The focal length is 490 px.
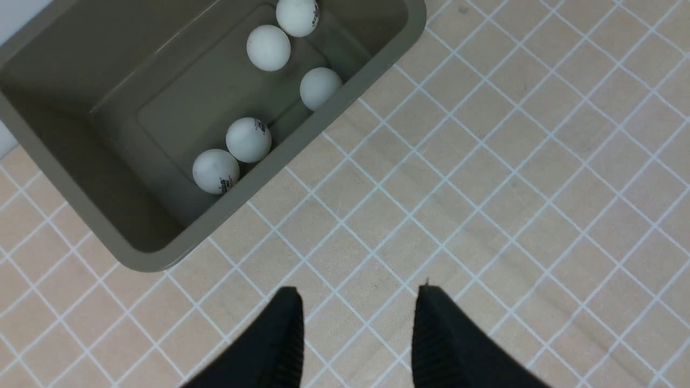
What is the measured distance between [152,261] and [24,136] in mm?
144

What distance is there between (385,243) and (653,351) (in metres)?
0.242

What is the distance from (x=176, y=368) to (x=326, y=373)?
5.20 inches

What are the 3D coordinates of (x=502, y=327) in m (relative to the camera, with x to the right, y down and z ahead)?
(0.133, 0.110, 0.420)

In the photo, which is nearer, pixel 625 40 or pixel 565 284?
pixel 565 284

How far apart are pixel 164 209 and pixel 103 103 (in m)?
0.125

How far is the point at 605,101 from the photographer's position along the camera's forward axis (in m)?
0.454

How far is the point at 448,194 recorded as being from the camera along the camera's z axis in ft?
1.459

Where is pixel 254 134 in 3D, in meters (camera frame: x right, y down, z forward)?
(-0.081, -0.057, 0.427)

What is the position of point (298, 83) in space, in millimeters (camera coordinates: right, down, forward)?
(-47, -113, 471)

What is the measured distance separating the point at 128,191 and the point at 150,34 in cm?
14.6

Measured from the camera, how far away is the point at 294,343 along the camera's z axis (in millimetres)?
88

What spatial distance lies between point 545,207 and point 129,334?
389 mm

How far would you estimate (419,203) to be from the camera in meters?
0.444

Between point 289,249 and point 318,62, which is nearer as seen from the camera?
point 289,249

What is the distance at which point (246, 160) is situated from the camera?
0.439 m

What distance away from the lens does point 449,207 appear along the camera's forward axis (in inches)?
17.41

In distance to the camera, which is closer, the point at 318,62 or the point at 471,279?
the point at 471,279

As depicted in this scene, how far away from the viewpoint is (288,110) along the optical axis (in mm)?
466

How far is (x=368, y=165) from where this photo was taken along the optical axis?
453 millimetres

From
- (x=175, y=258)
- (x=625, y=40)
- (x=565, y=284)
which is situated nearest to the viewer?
(x=175, y=258)

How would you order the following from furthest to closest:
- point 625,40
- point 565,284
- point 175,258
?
point 625,40, point 565,284, point 175,258

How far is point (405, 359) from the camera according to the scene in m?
0.104
